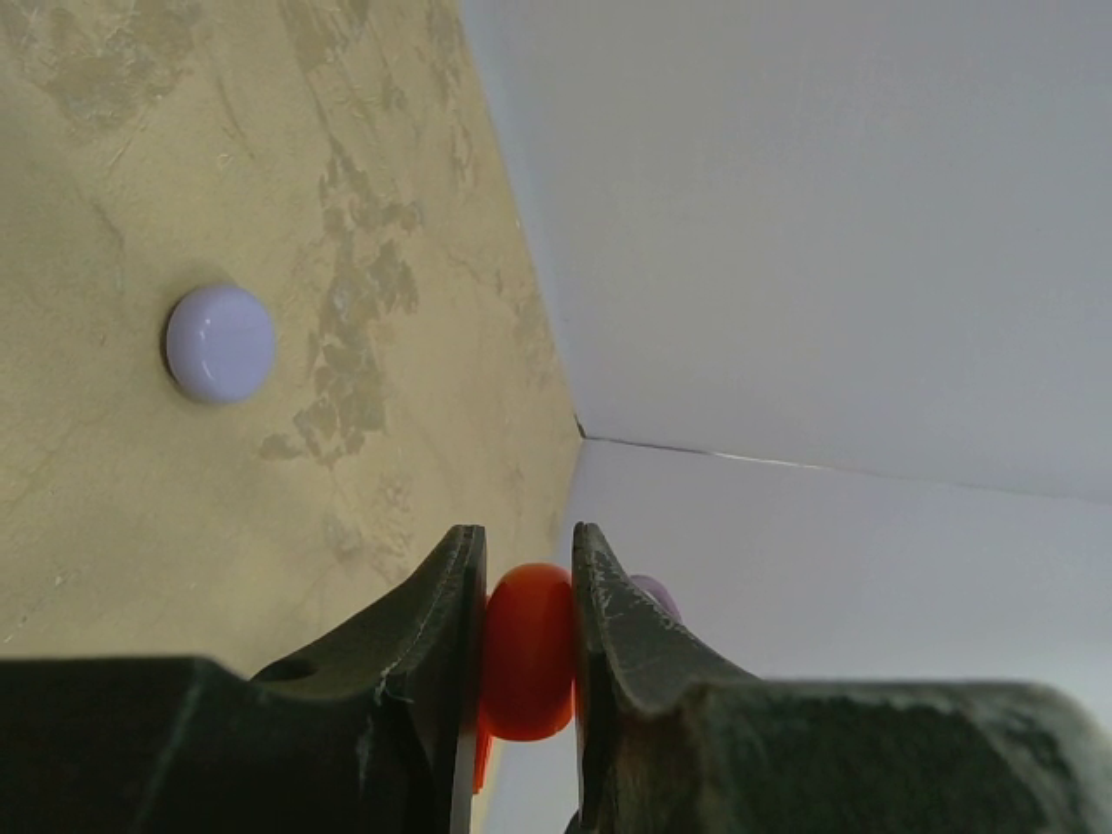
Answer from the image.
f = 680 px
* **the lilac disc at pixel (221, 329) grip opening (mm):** 44
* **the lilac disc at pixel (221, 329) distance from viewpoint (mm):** 270
